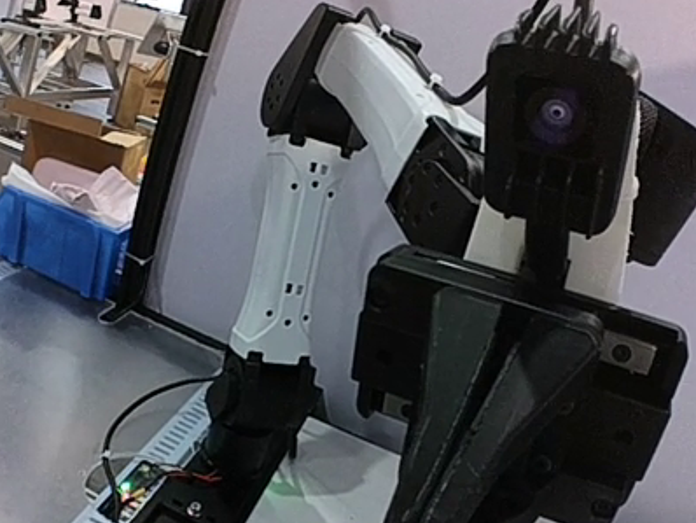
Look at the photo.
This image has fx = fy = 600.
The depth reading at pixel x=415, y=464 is 13 cm.
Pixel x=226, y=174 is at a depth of 74 cm.
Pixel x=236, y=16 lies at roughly 68 cm from the camera.
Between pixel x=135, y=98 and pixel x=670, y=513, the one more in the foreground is pixel x=670, y=513.
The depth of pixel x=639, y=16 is 58 cm.
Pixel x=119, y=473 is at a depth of 52 cm.
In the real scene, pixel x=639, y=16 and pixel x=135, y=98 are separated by 351 cm, point to point.
